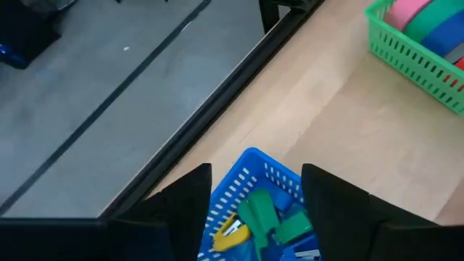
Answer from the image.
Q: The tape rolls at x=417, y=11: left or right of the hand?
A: Right
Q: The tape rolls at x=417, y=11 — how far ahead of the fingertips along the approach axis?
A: Approximately 16.0cm
